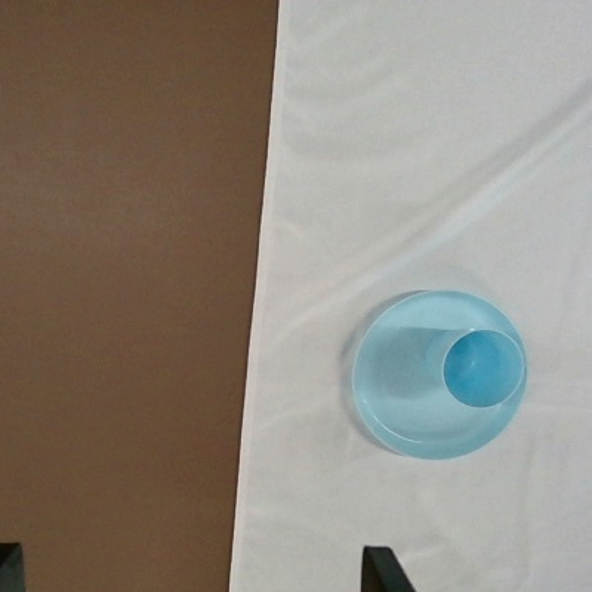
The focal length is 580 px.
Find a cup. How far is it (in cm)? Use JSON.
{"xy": [486, 367], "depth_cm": 58.1}
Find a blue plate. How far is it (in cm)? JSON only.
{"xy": [394, 401], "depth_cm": 62.6}
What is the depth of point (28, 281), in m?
0.623
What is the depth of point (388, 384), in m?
0.623
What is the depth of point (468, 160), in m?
0.587
